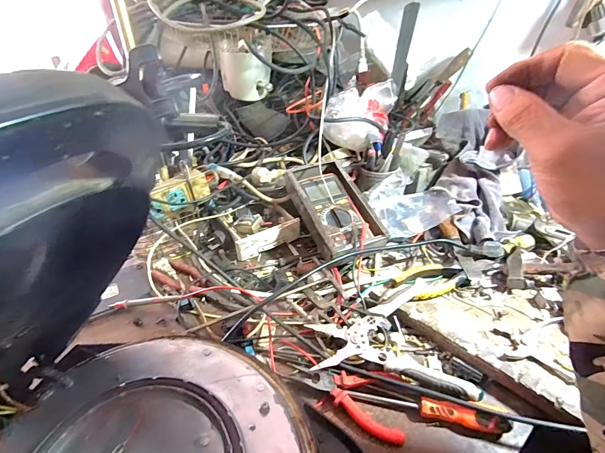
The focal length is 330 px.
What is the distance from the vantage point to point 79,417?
0.287m

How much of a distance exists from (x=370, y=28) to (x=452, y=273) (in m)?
0.655

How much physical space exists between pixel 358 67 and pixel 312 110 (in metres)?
0.200

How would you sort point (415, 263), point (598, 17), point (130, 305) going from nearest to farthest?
point (130, 305) → point (415, 263) → point (598, 17)

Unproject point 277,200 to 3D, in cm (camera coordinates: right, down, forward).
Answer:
(-5.0, -4.8, 63.8)

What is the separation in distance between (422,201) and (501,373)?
0.338 meters

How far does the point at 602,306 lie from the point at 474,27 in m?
0.759

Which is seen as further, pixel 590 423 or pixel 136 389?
pixel 136 389

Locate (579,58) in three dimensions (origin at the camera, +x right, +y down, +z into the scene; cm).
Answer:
(16.2, -9.8, 20.7)

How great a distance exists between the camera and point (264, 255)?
60.7 cm

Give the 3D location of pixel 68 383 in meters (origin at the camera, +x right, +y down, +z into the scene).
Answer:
(-0.231, 0.155, 0.312)

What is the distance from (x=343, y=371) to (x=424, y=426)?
0.104 meters

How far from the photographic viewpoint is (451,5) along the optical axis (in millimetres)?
770

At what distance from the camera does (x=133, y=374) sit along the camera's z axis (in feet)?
1.064

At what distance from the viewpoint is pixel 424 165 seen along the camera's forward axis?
67.3cm

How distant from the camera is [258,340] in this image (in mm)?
453

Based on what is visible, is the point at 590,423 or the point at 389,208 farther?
the point at 389,208

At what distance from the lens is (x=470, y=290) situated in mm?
500

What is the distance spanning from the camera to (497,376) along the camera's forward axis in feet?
1.324

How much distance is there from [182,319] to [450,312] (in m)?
0.384

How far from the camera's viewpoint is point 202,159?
0.734m

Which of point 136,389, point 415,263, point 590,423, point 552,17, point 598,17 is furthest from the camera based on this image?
point 552,17

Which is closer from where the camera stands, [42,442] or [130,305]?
[42,442]
